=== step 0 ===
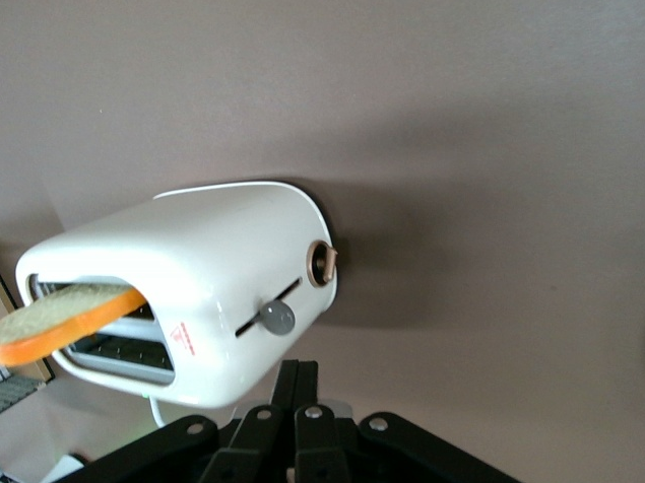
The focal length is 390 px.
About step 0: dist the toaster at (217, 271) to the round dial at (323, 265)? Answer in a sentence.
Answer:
The Euclidean distance from the toaster at (217, 271) to the round dial at (323, 265) measures 0.109m.
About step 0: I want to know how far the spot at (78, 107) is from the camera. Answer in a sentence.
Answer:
The camera is separated from the spot at (78, 107) by 0.444m.
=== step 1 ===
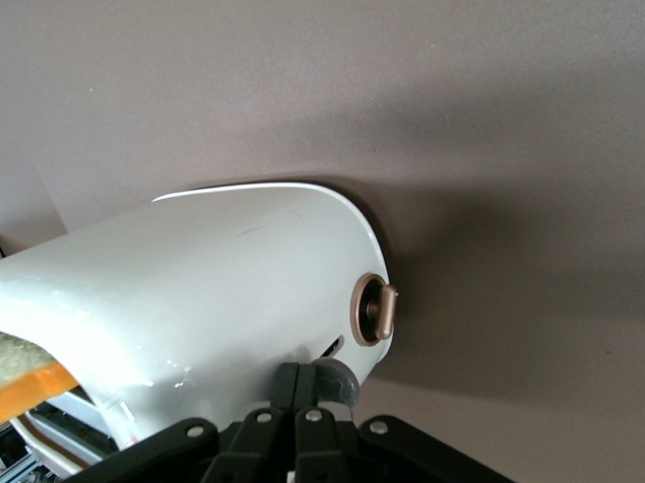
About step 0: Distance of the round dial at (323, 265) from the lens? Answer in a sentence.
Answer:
From the lens, the round dial at (323, 265) is about 0.325m away.
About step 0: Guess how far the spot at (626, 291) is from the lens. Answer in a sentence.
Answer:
The spot at (626, 291) has a depth from the camera of 0.267m.
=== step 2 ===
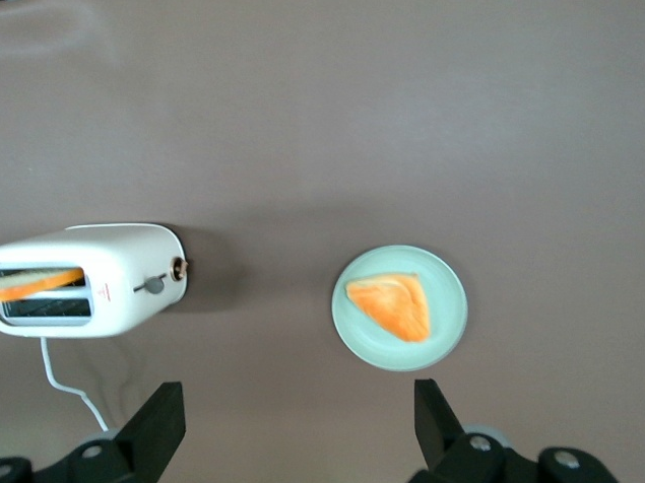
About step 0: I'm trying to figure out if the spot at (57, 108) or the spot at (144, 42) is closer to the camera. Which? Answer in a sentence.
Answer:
Between the spot at (144, 42) and the spot at (57, 108), the nearer to the camera turns out to be the spot at (144, 42).
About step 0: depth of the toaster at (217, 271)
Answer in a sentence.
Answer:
The estimated depth of the toaster at (217, 271) from the camera is 0.237m.
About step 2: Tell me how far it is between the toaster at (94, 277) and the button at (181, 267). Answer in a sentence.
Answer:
The estimated distance from the button at (181, 267) to the toaster at (94, 277) is 0.134m.
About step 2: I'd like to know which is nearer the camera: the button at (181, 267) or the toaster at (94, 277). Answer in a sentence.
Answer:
Comparing the button at (181, 267) and the toaster at (94, 277), the smaller distance from the camera belongs to the toaster.
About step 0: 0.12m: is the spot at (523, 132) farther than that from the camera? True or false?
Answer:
True
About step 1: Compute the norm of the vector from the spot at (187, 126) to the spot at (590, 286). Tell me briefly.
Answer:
Straight-line distance, the spot at (187, 126) to the spot at (590, 286): 0.275m.
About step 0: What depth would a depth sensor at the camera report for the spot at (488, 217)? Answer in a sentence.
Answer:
As far as I can tell, the spot at (488, 217) is 0.290m from the camera.
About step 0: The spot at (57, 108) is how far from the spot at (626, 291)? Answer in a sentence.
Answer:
The spot at (626, 291) and the spot at (57, 108) are 0.591m apart.
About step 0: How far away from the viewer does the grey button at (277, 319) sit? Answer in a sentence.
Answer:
The depth of the grey button at (277, 319) is 0.248m.
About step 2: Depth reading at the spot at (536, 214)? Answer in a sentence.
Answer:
In camera coordinates, the spot at (536, 214) has a depth of 0.554m.
